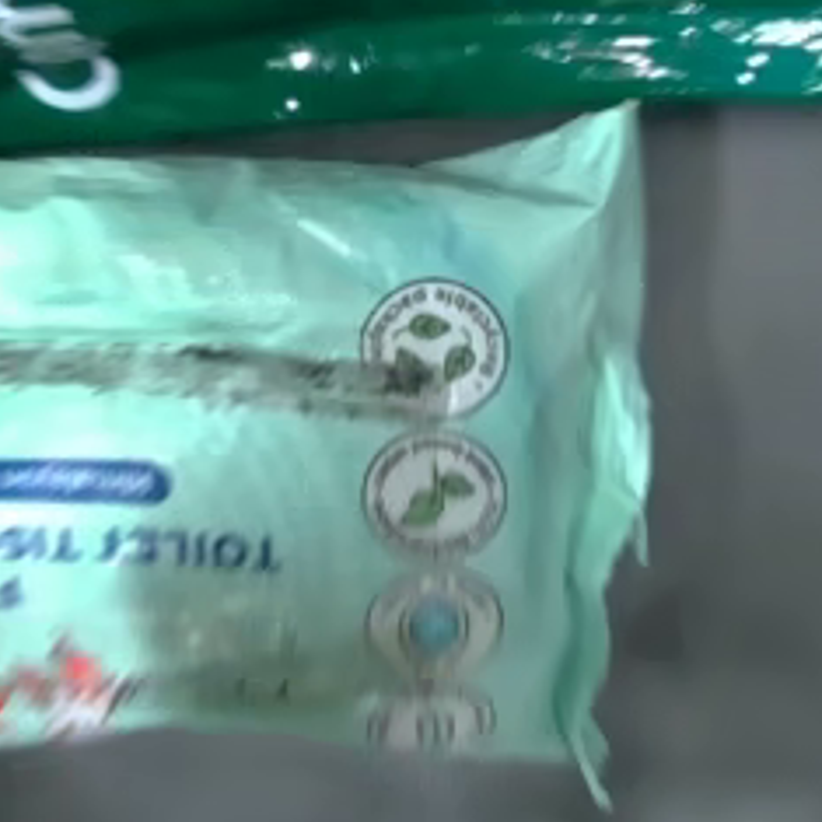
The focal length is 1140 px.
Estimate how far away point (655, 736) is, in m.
0.166
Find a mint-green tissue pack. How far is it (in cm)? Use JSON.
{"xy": [159, 428], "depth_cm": 10.9}
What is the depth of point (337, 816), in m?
0.170
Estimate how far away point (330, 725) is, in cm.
11.6
